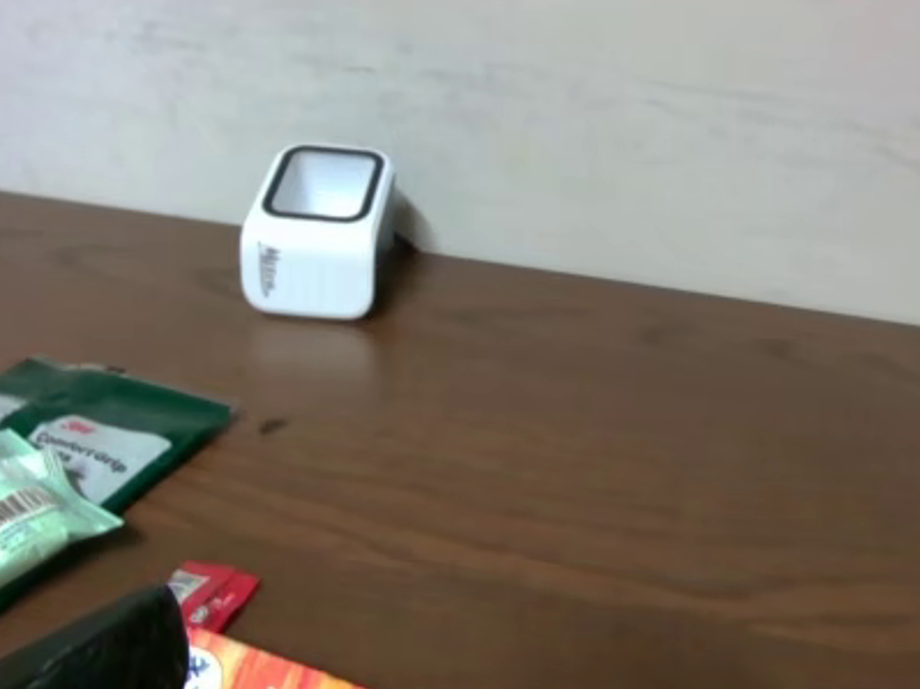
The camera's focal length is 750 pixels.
Input: If I exchange the positions of the red packet @ [215, 588] and the barcode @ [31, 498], which way does the red packet @ [215, 588] travel in this photo, right or left?
Output: left
Input: If someone pokes the left side of the red packet @ [215, 588] from the camera's perspective, does it slide closer or farther with respect to the barcode?
Output: farther
